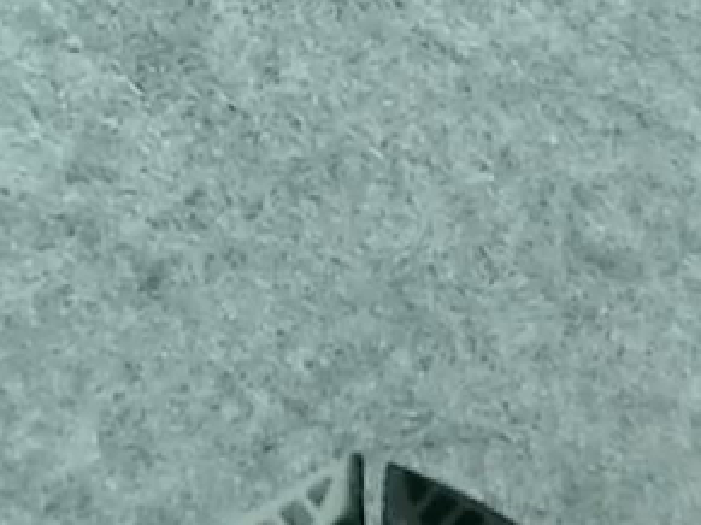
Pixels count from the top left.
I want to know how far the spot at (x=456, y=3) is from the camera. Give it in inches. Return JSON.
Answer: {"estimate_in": 6.7}
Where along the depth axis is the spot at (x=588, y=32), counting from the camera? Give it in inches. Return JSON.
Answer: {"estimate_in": 6.9}
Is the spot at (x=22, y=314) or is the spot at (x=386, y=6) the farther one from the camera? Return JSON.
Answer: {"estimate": "spot at (x=386, y=6)"}
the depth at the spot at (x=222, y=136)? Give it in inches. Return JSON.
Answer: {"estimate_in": 6.1}
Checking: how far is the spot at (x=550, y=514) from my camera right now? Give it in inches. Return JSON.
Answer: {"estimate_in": 6.1}
